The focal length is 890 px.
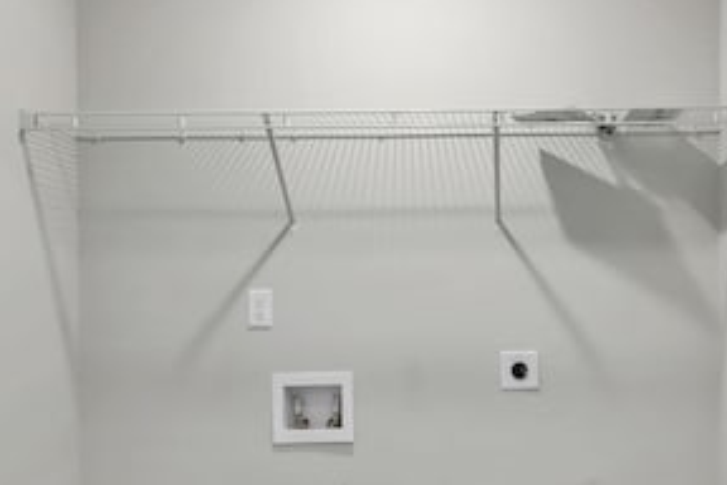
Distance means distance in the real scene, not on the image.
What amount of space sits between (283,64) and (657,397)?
5.03 feet

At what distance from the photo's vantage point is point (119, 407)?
2827 mm

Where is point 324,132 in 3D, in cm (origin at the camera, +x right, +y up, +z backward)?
(-11, 33, -277)

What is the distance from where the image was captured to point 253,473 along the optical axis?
2750mm

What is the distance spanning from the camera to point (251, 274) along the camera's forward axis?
2785mm

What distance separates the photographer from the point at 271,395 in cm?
276

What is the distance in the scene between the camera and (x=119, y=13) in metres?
2.93

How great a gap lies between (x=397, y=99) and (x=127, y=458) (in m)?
1.38

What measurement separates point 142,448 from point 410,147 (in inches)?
48.7

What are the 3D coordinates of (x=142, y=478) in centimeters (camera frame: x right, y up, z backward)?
(-67, -73, -280)

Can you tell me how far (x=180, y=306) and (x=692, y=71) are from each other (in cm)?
172

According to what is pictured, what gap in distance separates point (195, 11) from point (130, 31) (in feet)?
0.70

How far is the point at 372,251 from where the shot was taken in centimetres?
274

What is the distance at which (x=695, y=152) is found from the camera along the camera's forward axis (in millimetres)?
2604

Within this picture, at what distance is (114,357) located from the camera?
2841 mm

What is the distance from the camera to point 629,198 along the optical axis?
8.60 feet

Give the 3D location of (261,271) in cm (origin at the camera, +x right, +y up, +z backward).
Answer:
(-30, -9, -278)

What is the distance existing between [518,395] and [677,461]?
524 mm
